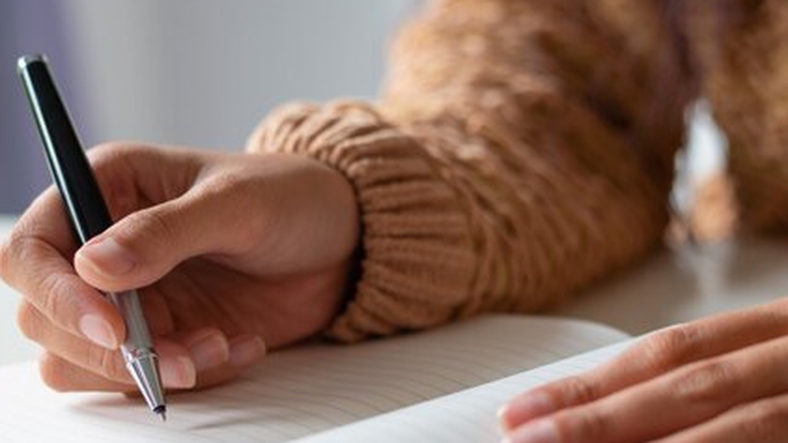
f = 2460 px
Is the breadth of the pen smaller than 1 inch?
yes
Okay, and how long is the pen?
Somewhere around 5.0 inches.
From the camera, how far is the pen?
The depth is 31.9 inches.
